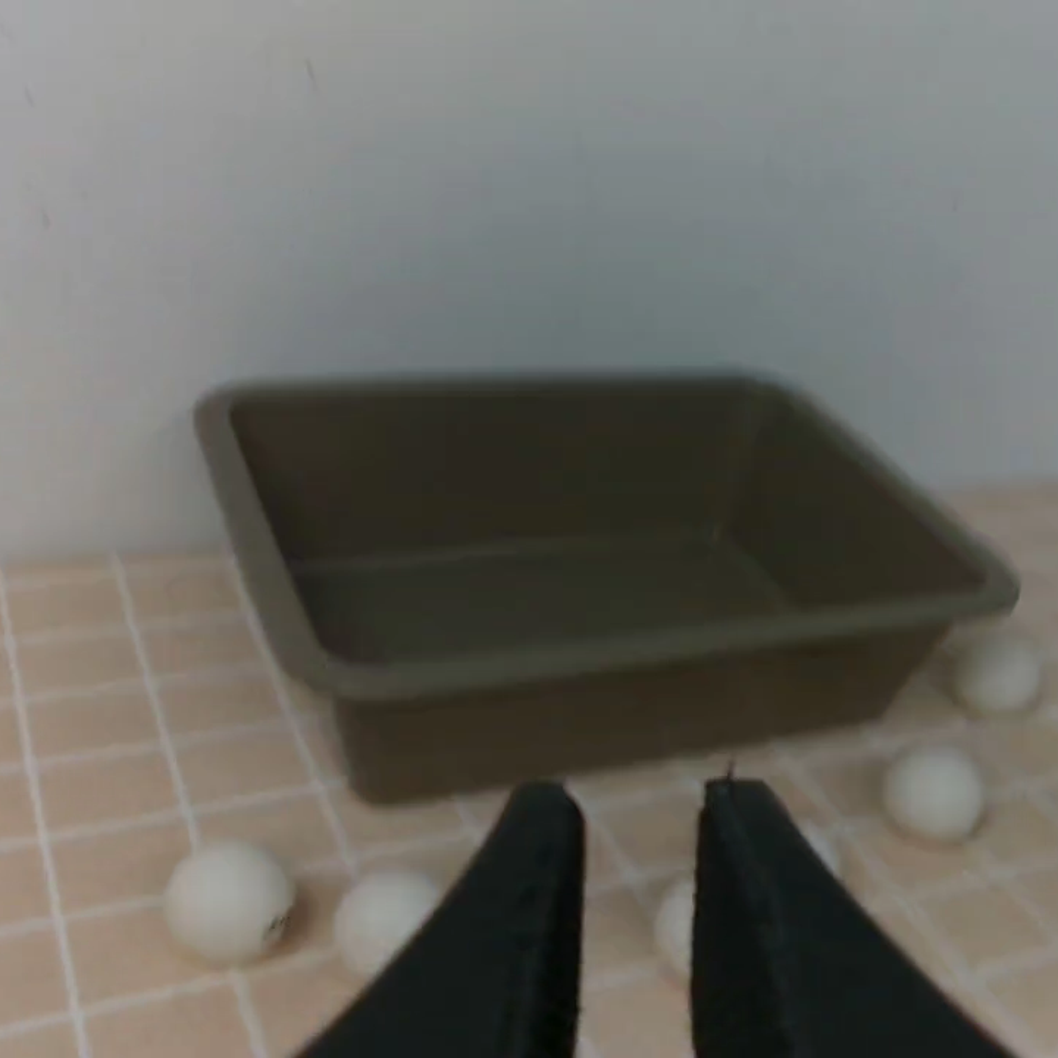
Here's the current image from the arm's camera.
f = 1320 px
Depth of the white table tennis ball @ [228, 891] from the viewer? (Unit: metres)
Approx. 0.414m
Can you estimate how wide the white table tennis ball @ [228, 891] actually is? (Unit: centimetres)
Approx. 3.9cm
